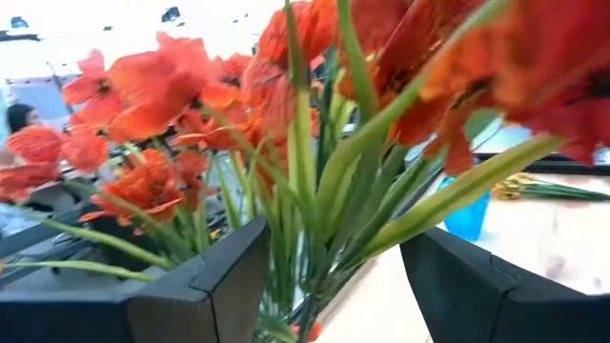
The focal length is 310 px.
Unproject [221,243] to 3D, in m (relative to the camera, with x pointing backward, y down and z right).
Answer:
(-0.082, 0.018, -0.023)

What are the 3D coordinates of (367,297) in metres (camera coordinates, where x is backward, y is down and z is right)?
(-0.421, 0.169, 0.082)

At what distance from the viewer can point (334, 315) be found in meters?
0.402

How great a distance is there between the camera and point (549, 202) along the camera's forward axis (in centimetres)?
53.2

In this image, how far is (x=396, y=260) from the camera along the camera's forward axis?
1.573 ft

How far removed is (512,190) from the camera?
573 millimetres

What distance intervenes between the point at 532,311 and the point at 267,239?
69 mm

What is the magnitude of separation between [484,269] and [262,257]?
0.059 m

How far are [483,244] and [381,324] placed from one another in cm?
21.8

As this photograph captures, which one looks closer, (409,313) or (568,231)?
(409,313)

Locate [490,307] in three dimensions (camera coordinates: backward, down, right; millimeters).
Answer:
(-61, 26, 36)

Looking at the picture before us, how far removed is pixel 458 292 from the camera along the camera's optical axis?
71 millimetres

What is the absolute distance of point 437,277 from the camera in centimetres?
8.0

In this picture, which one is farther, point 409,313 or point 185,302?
point 409,313

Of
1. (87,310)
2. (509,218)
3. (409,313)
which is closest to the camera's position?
(87,310)

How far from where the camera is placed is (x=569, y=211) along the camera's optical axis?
497 mm

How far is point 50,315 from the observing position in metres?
0.036

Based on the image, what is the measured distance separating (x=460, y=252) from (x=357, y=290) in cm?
39.2

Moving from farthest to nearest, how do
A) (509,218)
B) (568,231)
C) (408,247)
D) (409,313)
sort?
1. (509,218)
2. (568,231)
3. (409,313)
4. (408,247)

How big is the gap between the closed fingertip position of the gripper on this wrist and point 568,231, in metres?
0.516

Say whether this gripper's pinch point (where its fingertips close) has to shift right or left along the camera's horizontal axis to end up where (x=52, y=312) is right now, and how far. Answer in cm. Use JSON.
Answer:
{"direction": "left", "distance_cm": 4.0}

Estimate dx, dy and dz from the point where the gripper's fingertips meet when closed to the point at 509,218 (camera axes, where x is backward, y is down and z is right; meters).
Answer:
(-0.405, 0.056, 0.329)

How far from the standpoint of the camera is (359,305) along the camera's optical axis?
41.0 centimetres

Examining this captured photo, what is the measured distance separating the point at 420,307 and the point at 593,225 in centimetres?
53.4

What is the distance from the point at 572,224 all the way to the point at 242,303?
0.575 metres

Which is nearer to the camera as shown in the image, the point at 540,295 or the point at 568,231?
the point at 540,295

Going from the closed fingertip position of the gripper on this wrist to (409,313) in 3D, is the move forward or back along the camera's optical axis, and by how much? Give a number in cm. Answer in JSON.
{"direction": "forward", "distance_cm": 27.0}
